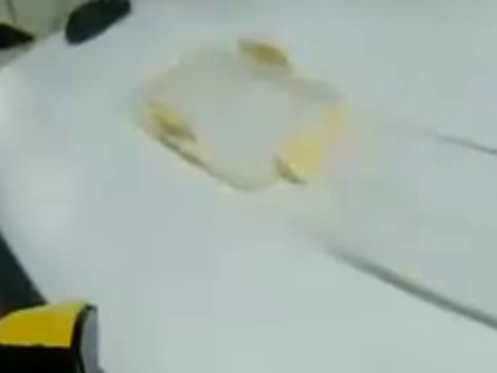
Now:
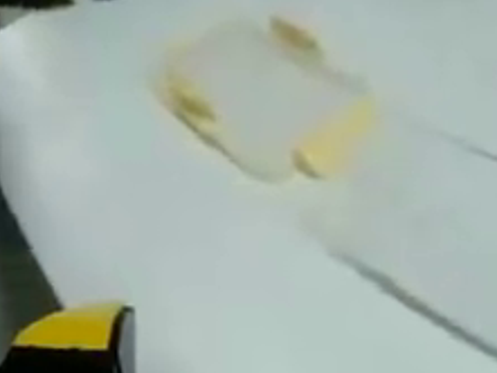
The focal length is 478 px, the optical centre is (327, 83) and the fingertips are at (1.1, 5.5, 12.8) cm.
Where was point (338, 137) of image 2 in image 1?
[316, 143]
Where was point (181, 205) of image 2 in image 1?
[170, 222]
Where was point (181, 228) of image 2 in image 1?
[172, 243]
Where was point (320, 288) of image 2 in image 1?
[314, 284]
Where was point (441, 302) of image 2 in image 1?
[437, 284]
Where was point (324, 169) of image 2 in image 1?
[307, 174]
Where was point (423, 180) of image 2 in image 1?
[404, 174]
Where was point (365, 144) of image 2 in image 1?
[343, 147]
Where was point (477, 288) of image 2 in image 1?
[471, 268]
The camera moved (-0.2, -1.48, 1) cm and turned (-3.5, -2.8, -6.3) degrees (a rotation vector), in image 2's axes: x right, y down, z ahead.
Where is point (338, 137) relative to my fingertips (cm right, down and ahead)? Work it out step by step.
In image 1: (316, 143)
Lens distortion: small
Corrected for the turn = (316, 143) rotated by (3.5, 2.8, 6.3) degrees = (334, 113)
Disparity in y = 113 - 137 = -24 px
Pixels from centre = 113 - 83 = 30 px
Depth = (focal length * move down - pixels from centre * move ahead) / disparity = (478 * (-1.48) - 30 * 1) / (-24) = (-707.44 - 30) / (-24) = -737.44 / (-24) = 30.7 cm
Right of the camera = (x - centre x) * depth / focal length = (338 - 327) * 30.7 / 478 = 0.7 cm
Down from the camera = (y - centre y) * depth / focal length = (137 - 83) * 30.7 / 478 = 3.5 cm
Offset = (right, down, depth) - fingertips = (0.7, 3.5, 30.7) - (1.1, 5.5, 12.8) = (-0.4, -2.0, 17.9) cm
Between the fingers? no
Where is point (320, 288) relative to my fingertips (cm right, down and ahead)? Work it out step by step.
In image 1: (314, 284)
Lens distortion: significant, but it mostly cancels in the depth
Corrected for the turn = (314, 284) rotated by (3.5, 2.8, 6.3) degrees = (317, 249)
Disparity in y = 249 - 288 = -39 px
Pixels from centre = 249 - 83 = 166 px
Depth = (focal length * move down - pixels from centre * move ahead) / disparity = (478 * (-1.48) - 166 * 1) / (-39) = (-707.44 - 166) / (-39) = -873.44 / (-39) = 22.4 cm
Right of the camera ≈ -0.4 cm
Down from the camera ≈ 10.3 cm
Offset = (right, down, depth) - fingertips = (-0.4, 10.3, 22.4) - (1.1, 5.5, 12.8) = (-1.5, 4.8, 9.6) cm
Between the fingers? no
